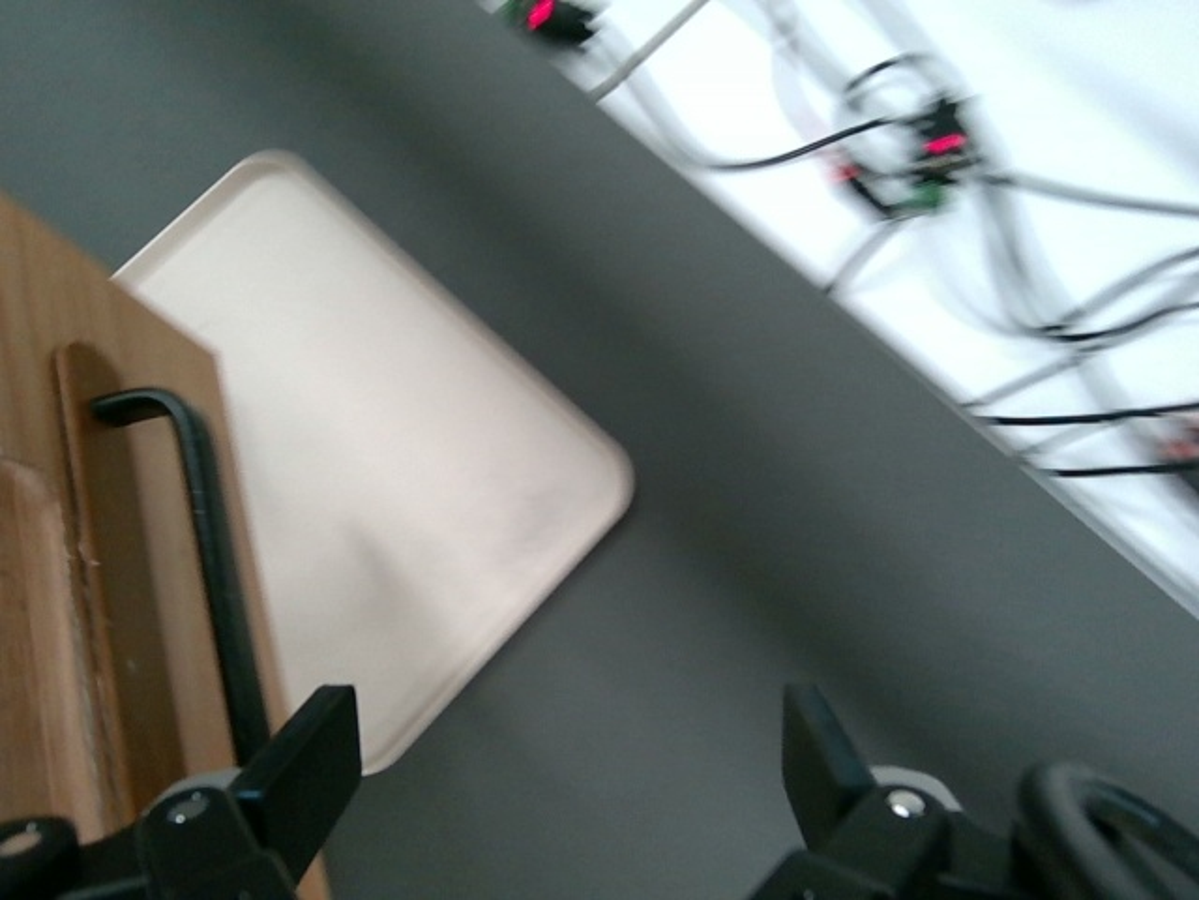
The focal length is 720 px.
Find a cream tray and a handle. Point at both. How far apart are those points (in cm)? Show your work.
Cream tray: pixel (373, 430), depth ≈ 49.8 cm
Handle: pixel (207, 563), depth ≈ 20.6 cm
Gap across the image ≈ 6.6 cm
Depth gap = 49.8 − 20.6 = 29.2 cm
Total distance = √(gap across the image² + depth gap²) = √(6.6² + 29.2²) = 29.9 cm
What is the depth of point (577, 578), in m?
0.48
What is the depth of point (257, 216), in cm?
52.9
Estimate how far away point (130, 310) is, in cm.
26.4
